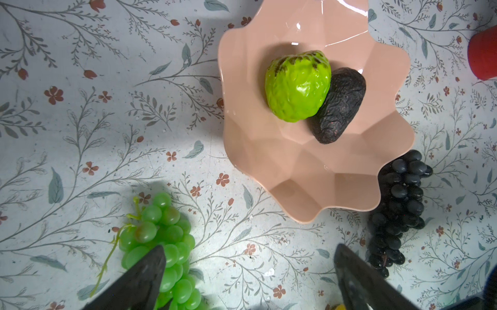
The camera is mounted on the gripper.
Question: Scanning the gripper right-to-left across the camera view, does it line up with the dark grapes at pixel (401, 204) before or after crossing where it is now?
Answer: Before

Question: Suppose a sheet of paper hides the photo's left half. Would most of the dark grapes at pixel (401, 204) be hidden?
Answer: No

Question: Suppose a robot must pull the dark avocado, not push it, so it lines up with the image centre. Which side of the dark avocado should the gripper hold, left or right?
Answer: Left

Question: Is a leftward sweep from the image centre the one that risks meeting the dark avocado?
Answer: No

